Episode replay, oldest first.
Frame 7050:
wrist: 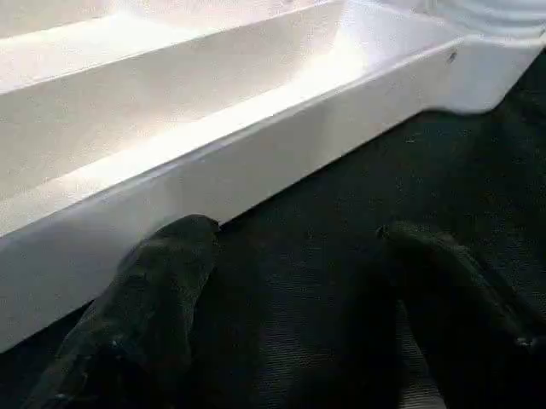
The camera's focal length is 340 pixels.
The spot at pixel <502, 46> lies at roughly 0.16 m from the camera.
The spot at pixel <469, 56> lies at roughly 0.16 m from the camera.
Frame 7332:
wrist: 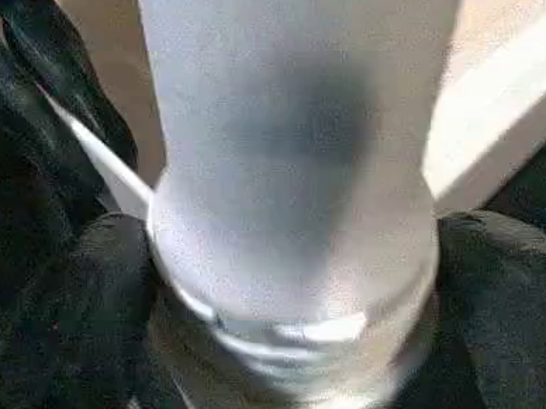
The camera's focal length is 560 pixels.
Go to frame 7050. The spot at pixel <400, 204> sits 0.14 m from the camera.
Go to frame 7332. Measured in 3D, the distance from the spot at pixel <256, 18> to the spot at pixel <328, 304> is 0.04 m.
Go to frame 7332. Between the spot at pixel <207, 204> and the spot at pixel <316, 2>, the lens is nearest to the spot at pixel <316, 2>.
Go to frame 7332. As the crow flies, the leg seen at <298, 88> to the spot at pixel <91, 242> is 0.04 m.
